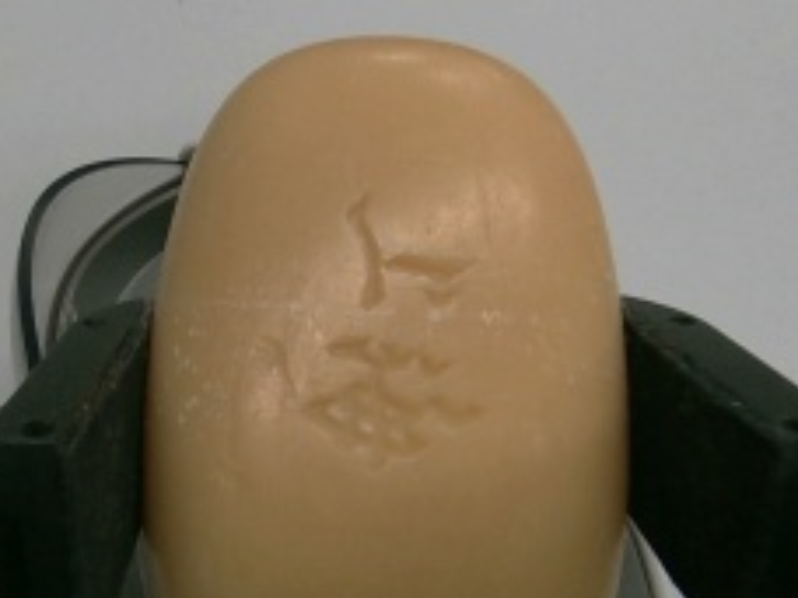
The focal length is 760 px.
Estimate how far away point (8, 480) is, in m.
0.066
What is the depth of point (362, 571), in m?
0.073
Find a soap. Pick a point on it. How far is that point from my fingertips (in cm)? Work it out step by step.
Where the fingertips would meet: pixel (362, 358), depth ≈ 11.4 cm
Soap: pixel (386, 442), depth ≈ 7.6 cm
Forward = object depth - fingertip depth = 7.6 - 11.4 = -3.8 cm
Right of the fingertips ≈ -0.1 cm
Down from the fingertips ≈ 0.6 cm
Distance = √(forward² + right² + down²) = √((-3.8)² + (-0.1)² + 0.6²) = 3.8 cm
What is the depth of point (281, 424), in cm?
7.8
